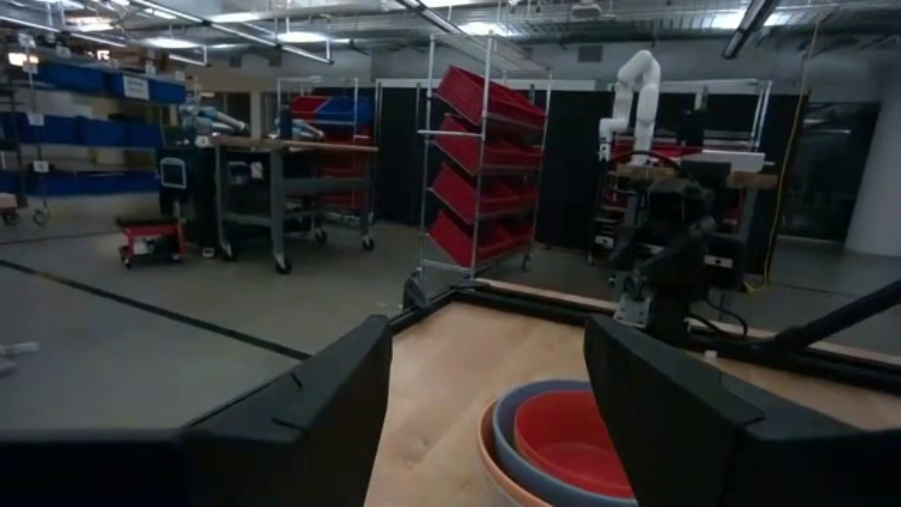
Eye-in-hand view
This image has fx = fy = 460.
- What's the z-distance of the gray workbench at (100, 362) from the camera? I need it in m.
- 1.919 m.
